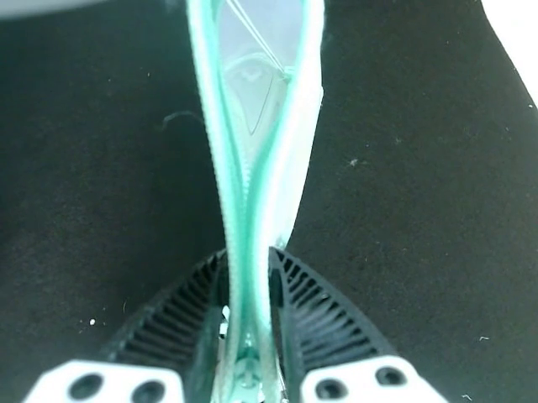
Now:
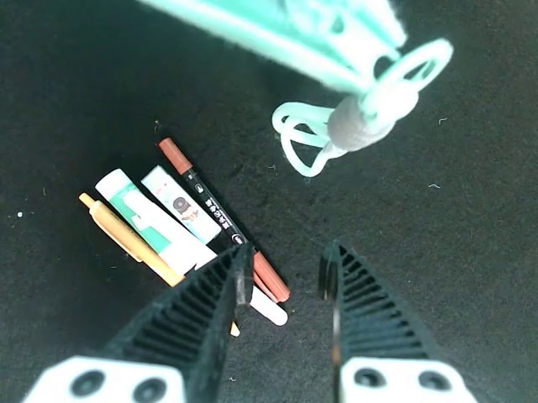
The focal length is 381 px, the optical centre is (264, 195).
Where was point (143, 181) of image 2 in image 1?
hidden
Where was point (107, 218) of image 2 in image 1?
hidden
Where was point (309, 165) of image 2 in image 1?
hidden
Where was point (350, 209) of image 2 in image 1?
hidden
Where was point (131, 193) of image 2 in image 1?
hidden
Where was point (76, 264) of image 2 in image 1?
hidden
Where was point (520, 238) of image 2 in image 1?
out of view
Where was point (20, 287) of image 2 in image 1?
hidden
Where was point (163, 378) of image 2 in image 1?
on the gripper
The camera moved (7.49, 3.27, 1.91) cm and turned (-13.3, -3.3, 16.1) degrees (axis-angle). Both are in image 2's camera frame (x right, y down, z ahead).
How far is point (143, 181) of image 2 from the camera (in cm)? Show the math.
In image 1: hidden, so can't triangulate
Depth ≈ 26.7 cm
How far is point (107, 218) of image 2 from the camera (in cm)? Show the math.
In image 1: hidden, so can't triangulate
Depth ≈ 26.7 cm
